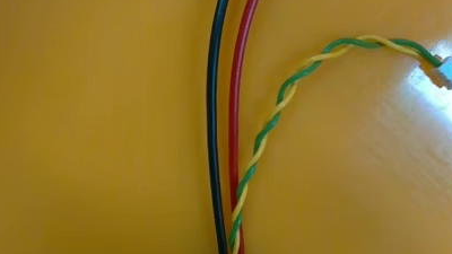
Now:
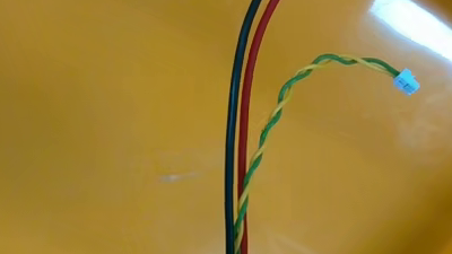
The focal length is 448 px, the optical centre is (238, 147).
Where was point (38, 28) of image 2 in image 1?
[161, 141]
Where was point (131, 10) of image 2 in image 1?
[355, 126]
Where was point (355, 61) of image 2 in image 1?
moved
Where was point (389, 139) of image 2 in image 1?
out of view
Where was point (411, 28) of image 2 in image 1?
out of view
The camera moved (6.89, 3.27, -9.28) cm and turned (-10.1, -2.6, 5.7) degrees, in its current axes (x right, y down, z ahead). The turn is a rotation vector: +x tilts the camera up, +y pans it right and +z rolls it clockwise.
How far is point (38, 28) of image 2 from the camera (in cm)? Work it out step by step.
Same point in image 1: (161, 141)
Lens distortion: small
Corrected for the turn = (161, 141) rotated by (10.1, 2.6, -5.7) degrees = (177, 68)
Disparity in x = 177 − 38 = 139 px
Pixels from centre = 177 − 238 = -61 px
Depth = (focal length × move right − pixels from centre × move ahead) / disparity = (448 × 6.89 − (-61) × (-9.28)) / 139 = (3086.72 − 566.08) / 139 = 2520.64 / 139 = 18.1 cm
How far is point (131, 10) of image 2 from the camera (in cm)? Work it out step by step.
Same point in image 1: (355, 126)
Lens distortion: small
Corrected for the turn = (355, 126) rotated by (10.1, 2.6, -5.7) degrees = (374, 31)
Disparity in x = 374 − 131 = 243 px
Pixels from centre = 374 − 238 = 136 px
Depth = (focal length × move right − pixels from centre × move ahead) / disparity = (448 × 6.89 − 136 × (-9.28)) / 243 = (3086.72 − (-1262.08)) / 243 = 4348.8 / 243 = 17.9 cm
